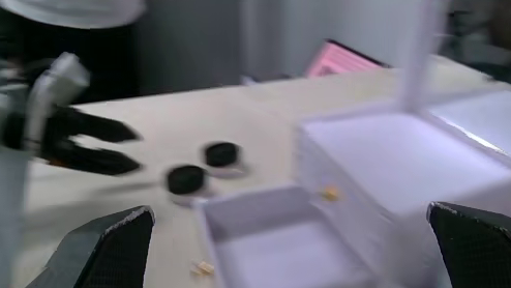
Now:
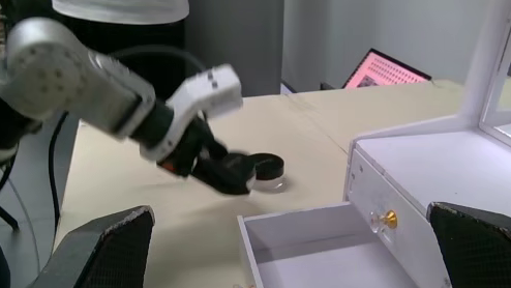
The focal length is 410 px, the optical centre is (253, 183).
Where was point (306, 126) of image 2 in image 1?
[264, 115]
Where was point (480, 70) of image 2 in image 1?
[410, 57]
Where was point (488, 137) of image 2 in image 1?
[420, 118]
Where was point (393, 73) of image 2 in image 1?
[350, 61]
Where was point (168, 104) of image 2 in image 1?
moved
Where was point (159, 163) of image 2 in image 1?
moved
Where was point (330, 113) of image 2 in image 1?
[287, 102]
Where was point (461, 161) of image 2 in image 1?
[394, 139]
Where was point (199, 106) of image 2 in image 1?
moved
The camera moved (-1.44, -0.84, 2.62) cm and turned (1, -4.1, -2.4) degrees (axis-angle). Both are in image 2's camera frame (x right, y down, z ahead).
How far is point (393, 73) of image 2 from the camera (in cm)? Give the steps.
In image 1: (350, 61)
Lens distortion: small
Without the rotation = (350, 61) rotated by (-1, 4.1, 2.4) degrees = (386, 71)
Shift in x = 386 - 393 = -7 px, too small to triangulate
Estimated depth: about 120.1 cm
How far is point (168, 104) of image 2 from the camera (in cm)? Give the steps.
In image 1: it moved, so can't triangulate
Estimated depth: about 38.2 cm
